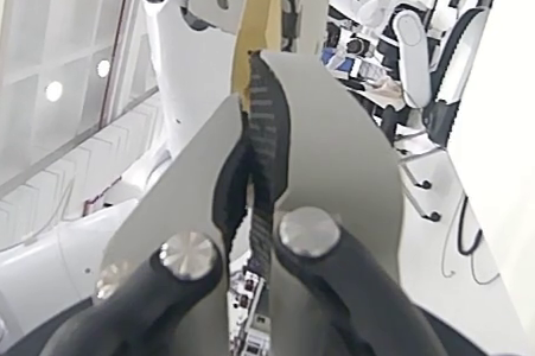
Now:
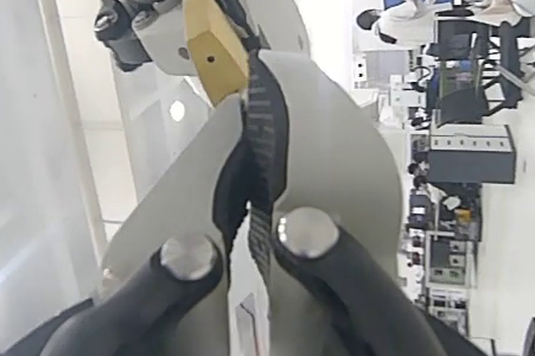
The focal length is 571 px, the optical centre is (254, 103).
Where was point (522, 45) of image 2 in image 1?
[399, 132]
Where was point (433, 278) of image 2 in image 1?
[254, 323]
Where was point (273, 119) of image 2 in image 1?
on the gripper
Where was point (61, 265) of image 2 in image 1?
out of view
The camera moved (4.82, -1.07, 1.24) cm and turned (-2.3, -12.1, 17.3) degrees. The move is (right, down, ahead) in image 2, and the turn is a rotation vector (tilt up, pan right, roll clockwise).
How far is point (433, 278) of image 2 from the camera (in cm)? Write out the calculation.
Match in image 1: (254, 323)
Lens distortion: small
Without the rotation = (254, 323) rotated by (2.3, 12.1, -17.3) degrees = (438, 276)
Disparity in x = 438 - 433 = 5 px, too small to triangulate
Depth by eye ~ 557.9 cm
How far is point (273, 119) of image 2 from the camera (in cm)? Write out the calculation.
Match in image 1: it moves with the camera, so can't triangulate
Depth by eye ~ 10.4 cm
